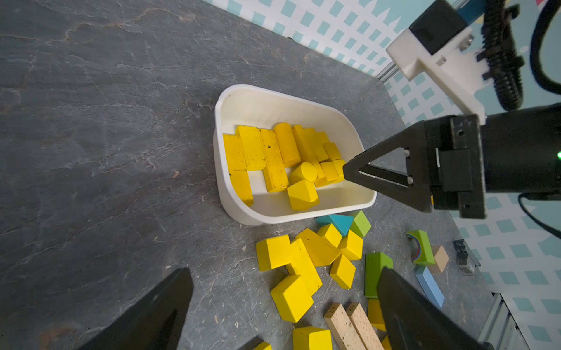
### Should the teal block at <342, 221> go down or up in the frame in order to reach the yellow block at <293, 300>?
down

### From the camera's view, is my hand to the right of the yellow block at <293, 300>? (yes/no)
No.

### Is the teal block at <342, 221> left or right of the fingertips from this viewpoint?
right

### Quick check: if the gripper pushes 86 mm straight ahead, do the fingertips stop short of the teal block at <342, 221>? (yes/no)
Yes.

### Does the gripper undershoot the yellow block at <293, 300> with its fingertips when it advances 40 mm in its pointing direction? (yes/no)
Yes.

